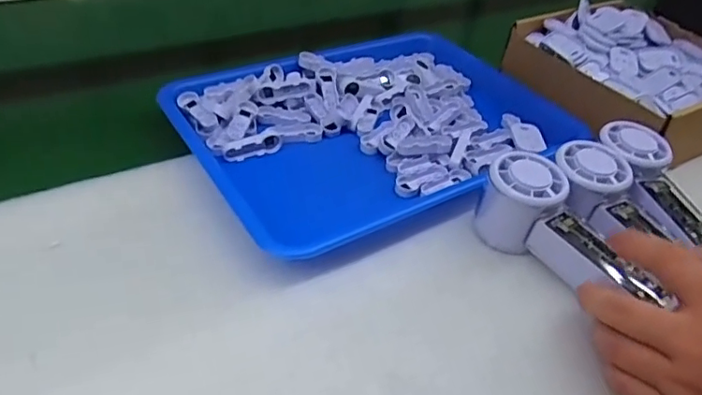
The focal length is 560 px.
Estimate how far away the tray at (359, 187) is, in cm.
52.4
